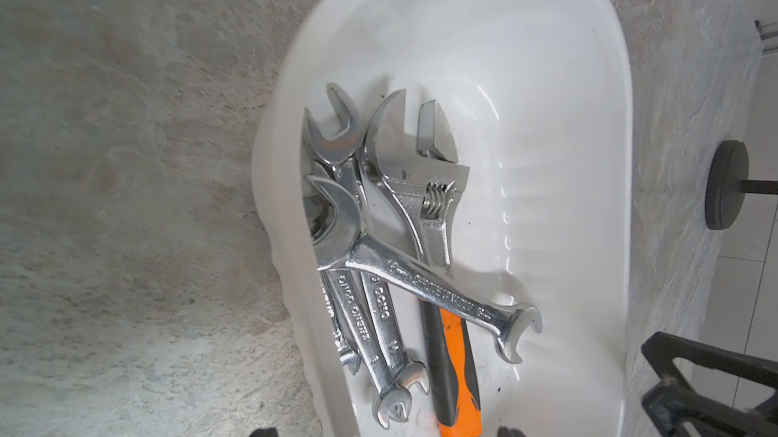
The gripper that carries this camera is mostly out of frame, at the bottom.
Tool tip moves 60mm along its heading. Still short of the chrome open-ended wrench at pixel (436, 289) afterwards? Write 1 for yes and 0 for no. 1
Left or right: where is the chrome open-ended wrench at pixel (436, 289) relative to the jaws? right
